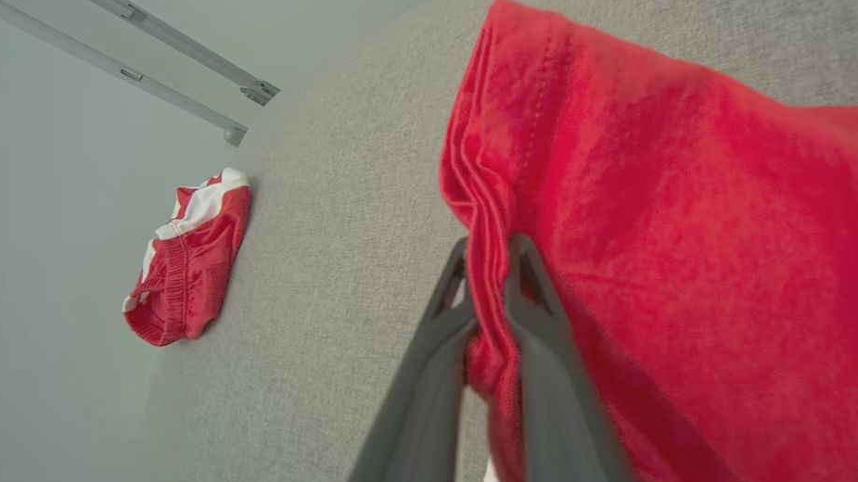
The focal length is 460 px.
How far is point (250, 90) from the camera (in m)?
1.110
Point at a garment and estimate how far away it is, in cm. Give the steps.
Location: (173, 302)
Edge pixels: (154, 345), (230, 168)
Apparent size = √((230 - 154)² + (345 - 168)²) = 193 px
Actual size ≈ 18.3 cm
Depth = focal length · actual size / apparent size = 460 · 18.3 / 193 = 43.6 cm
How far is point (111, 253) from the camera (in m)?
0.854
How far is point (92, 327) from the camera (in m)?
0.823
